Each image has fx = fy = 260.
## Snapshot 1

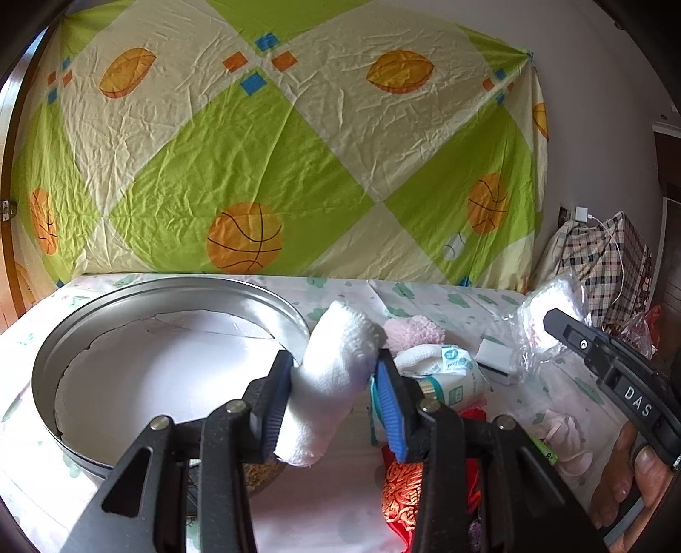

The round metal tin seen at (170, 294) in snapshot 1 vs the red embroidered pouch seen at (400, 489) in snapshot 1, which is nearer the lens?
It's the red embroidered pouch.
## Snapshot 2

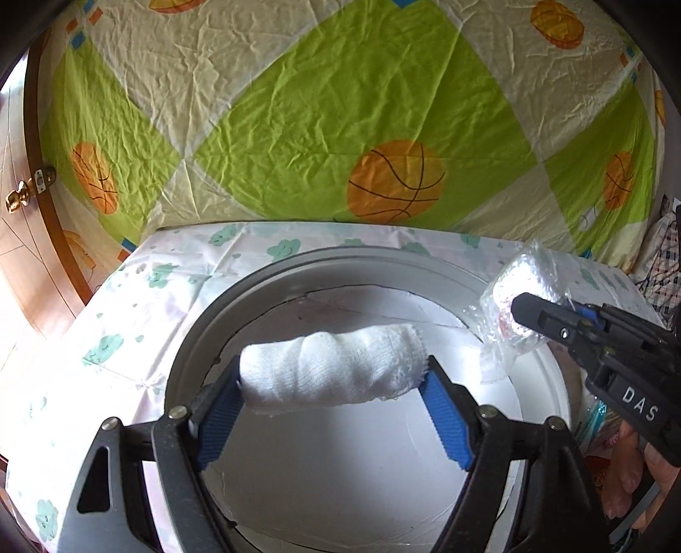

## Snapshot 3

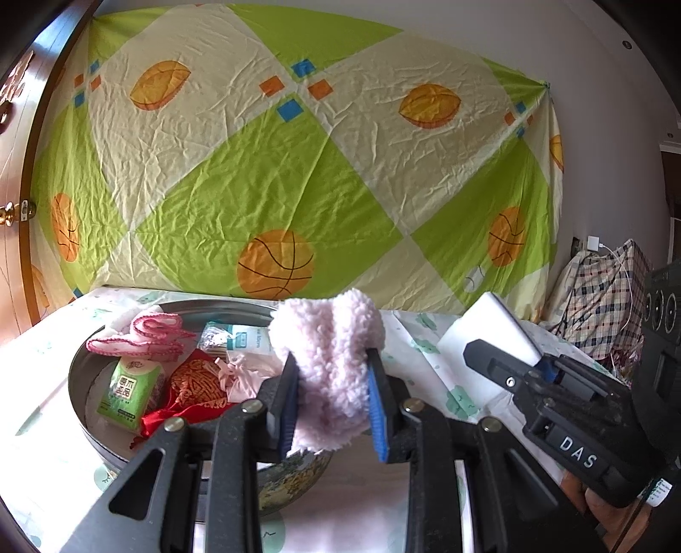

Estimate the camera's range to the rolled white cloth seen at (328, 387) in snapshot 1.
Close to 10.7 cm.
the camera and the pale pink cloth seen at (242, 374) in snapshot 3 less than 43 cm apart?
Yep.
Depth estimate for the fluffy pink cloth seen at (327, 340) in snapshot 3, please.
That's 11.1 cm.
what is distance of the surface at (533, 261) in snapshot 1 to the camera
62.6 cm from the camera.
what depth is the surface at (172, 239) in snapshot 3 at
It's about 42.6 cm away.
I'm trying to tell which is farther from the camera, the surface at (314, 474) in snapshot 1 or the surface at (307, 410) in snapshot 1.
The surface at (314, 474) in snapshot 1 is deeper.
